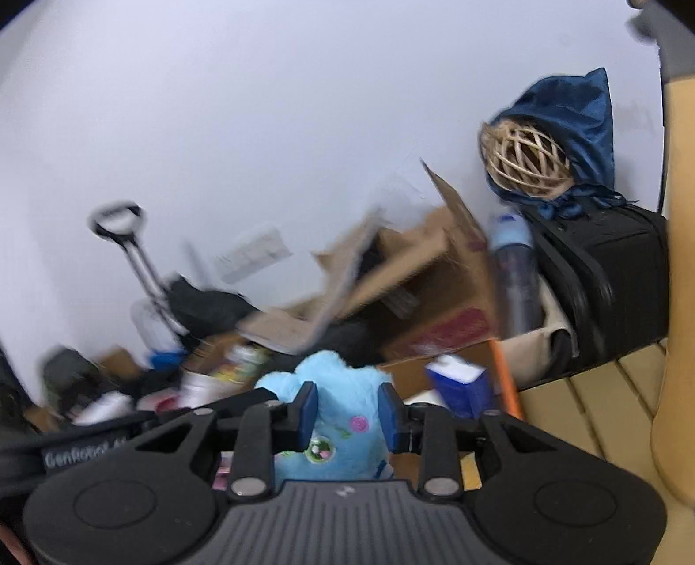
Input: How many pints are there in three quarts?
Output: There are six pints in three quarts.
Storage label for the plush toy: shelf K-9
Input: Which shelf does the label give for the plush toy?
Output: The label says the plush toy goes on shelf K-9.
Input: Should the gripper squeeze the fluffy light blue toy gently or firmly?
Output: Gently
Input: What distance separates the wicker ball at (522, 157) from the blue cloth at (566, 117)? Answer in centimeters. Digits only.
Output: 13.7
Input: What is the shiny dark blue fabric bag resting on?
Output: A black case
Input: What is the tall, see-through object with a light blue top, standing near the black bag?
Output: Bottle
Input: Camera-wise, the blue cloth at (566, 117) or pixel (85, 255), which is closer?
Output: blue cloth at (566, 117)
